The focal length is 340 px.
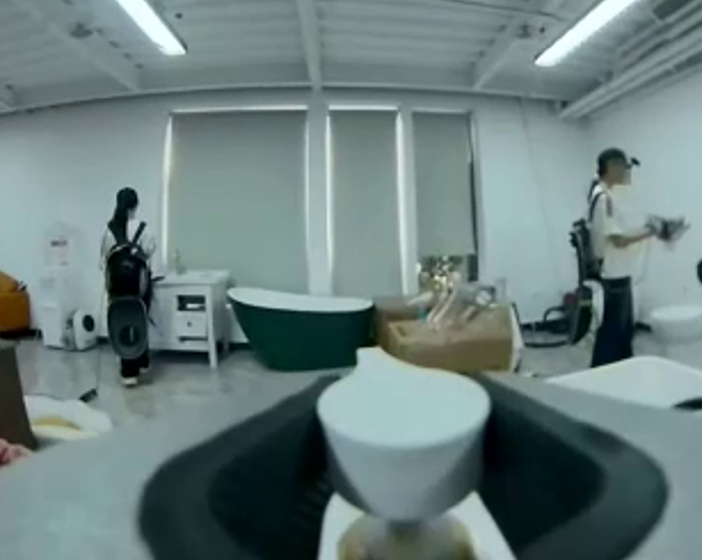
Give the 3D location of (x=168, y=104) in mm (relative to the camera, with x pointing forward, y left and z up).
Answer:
(3247, 2050, 1819)

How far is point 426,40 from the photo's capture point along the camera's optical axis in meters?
2.782

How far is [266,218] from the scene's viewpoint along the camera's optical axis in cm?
353.5

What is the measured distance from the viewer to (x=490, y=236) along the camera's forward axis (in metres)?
3.722

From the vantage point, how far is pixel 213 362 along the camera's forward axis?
2906 millimetres

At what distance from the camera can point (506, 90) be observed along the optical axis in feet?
11.076

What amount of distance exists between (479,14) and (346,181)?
2.157 meters

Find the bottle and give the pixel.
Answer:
[408,554]

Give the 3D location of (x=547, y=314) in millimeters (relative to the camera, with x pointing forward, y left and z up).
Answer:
(3790, -2314, -485)

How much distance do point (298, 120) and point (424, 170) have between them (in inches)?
59.56

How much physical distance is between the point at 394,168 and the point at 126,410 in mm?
3279

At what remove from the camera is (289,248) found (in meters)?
3.598

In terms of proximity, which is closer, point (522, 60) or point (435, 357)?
point (435, 357)

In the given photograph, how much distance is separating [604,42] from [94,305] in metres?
6.010

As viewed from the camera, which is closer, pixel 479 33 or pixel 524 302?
pixel 479 33

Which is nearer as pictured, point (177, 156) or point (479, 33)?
point (479, 33)

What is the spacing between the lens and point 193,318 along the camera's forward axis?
9.609 feet

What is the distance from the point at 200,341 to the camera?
2.958 metres
